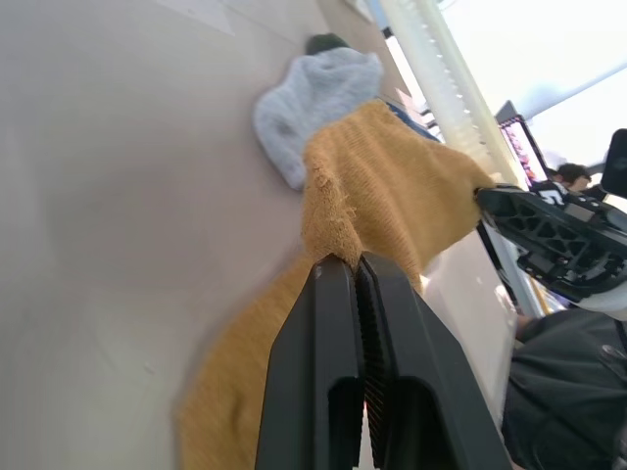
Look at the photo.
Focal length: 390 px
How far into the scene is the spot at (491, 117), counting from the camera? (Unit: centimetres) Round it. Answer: Roughly 39 cm from the viewpoint.
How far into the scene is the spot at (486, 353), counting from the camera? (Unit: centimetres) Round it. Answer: Roughly 53 cm from the viewpoint.
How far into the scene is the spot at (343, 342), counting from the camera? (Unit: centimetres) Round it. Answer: Roughly 6 cm from the viewpoint.
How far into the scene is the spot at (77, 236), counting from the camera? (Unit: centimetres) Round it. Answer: Roughly 13 cm from the viewpoint.
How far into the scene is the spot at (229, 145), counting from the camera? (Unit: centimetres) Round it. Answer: Roughly 21 cm from the viewpoint.
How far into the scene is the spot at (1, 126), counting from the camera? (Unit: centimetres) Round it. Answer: Roughly 12 cm from the viewpoint.
